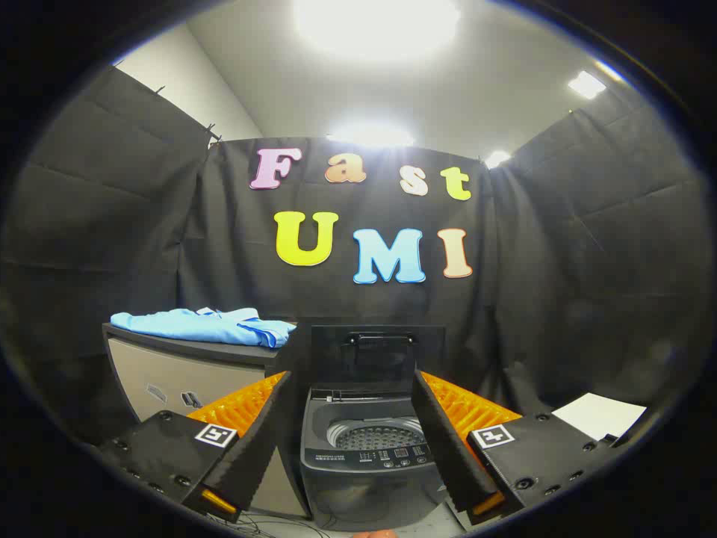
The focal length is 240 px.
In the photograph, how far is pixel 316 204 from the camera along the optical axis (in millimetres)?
1138

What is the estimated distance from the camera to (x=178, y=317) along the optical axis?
39.2 centimetres

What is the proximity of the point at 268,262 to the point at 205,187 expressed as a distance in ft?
1.872

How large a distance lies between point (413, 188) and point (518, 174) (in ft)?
2.058

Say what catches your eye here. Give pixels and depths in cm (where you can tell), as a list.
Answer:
- washer (368, 463)
- matt cabinet (189, 381): 26.8 cm

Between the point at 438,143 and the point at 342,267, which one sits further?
the point at 438,143

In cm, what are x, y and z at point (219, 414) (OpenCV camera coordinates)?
(-6.6, 7.7, 7.7)

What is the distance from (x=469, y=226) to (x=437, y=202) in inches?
8.75

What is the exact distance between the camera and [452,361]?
1063 mm

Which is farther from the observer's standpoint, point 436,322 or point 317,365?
point 436,322

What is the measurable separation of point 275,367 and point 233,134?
1.975m

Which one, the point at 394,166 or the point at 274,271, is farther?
the point at 394,166

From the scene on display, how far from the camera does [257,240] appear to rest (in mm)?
1041

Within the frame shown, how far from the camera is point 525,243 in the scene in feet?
3.072

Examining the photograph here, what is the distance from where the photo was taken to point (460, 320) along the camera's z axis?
1093 mm

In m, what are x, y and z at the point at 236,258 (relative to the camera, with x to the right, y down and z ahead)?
(-0.562, -0.060, 1.006)

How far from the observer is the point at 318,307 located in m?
1.052

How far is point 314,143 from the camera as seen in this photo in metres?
1.171
